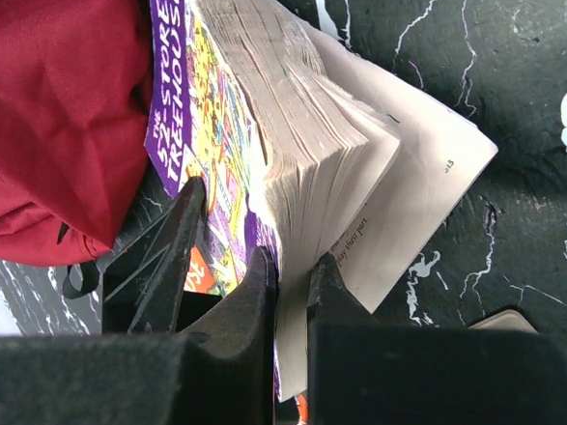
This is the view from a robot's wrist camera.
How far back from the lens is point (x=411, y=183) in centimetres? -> Around 15.9 centimetres.
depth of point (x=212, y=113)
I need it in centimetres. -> Around 17.1 centimetres.
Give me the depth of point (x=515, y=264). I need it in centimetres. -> Around 19.2 centimetres.
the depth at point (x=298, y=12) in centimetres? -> Around 21.7 centimetres.
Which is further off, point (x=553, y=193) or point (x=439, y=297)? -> Point (x=439, y=297).
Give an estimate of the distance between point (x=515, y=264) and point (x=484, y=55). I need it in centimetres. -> Around 9.8 centimetres.
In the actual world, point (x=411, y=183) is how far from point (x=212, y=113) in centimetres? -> Around 8.4 centimetres.
